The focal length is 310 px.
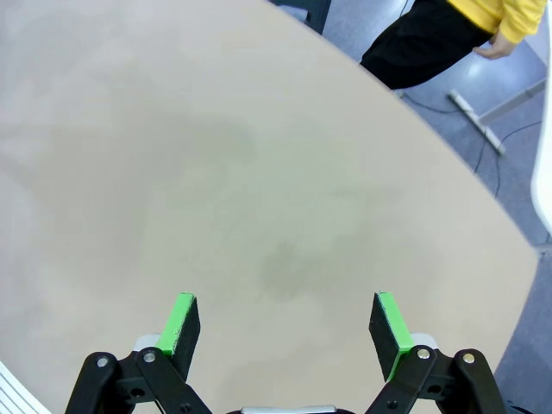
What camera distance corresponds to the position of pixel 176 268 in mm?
306

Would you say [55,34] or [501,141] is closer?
[55,34]

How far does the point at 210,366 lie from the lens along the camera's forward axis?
29.7cm

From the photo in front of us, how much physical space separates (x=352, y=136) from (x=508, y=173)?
1.75 m

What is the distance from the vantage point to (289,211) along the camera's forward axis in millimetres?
336

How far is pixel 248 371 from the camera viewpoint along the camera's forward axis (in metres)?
0.30

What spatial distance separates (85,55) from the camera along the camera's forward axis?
1.049 feet

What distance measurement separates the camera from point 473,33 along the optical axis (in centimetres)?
60.5

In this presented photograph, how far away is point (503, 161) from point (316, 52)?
5.715ft

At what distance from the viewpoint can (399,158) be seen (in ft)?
1.22

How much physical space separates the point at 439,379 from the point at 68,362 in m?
0.36

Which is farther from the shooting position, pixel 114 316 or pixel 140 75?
pixel 140 75

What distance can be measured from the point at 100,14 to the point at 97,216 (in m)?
0.30

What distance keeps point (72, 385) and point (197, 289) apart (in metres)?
0.20

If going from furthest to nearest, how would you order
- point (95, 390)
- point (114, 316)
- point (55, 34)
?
point (55, 34), point (114, 316), point (95, 390)

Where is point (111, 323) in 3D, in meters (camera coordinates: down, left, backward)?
(0.117, 0.175, -0.284)

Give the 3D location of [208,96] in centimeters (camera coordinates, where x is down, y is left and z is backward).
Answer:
(-13.5, 8.0, -34.0)

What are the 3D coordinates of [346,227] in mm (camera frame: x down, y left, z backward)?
(16, -77, -345)

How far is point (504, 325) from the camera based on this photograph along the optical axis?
373 mm

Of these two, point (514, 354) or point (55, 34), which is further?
point (514, 354)

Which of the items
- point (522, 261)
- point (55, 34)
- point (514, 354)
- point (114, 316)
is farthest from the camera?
point (514, 354)

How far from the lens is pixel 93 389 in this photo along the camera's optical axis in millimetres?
71

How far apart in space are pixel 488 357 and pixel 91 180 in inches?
23.05
